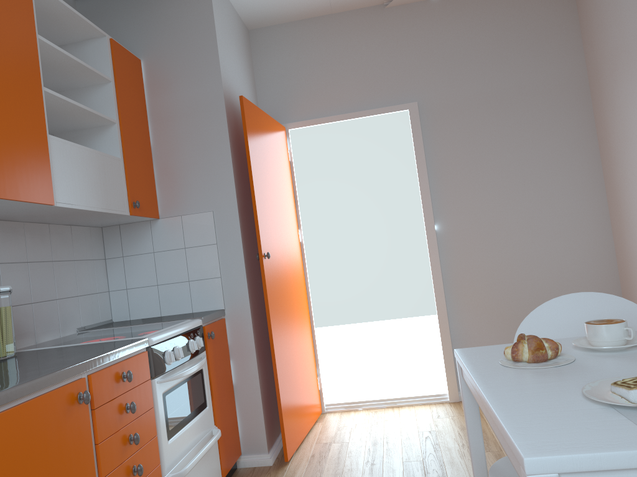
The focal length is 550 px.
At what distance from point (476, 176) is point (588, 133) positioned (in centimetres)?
76

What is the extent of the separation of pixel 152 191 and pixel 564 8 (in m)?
2.95

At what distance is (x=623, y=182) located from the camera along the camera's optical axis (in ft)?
10.9

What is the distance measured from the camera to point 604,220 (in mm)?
3613

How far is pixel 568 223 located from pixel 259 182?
2.08 meters

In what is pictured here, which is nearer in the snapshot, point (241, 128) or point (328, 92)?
point (241, 128)

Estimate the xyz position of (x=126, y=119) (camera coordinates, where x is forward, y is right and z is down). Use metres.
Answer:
(2.87, -0.91, -0.59)

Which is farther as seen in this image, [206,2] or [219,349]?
[206,2]

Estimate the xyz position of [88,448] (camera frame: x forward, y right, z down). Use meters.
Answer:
(1.61, -0.62, 0.63)

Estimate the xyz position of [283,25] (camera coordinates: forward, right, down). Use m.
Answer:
(3.99, -0.13, -1.50)

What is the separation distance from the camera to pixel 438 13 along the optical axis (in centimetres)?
382

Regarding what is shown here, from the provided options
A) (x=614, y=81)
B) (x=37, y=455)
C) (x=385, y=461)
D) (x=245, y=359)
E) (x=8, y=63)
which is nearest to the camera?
(x=37, y=455)

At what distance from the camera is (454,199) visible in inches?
148

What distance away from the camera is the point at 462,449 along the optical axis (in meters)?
2.84

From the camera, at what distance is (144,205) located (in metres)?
2.94

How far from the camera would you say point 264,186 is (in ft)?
10.6

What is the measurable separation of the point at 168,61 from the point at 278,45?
1.10 m

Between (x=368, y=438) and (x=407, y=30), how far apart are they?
8.89ft

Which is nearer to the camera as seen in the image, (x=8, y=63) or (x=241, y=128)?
(x=8, y=63)

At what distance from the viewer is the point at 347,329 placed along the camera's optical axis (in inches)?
624

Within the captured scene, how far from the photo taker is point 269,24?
3981 millimetres

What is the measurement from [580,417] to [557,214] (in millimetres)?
3063

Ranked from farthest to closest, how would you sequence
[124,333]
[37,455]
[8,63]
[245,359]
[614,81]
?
[614,81]
[245,359]
[124,333]
[8,63]
[37,455]
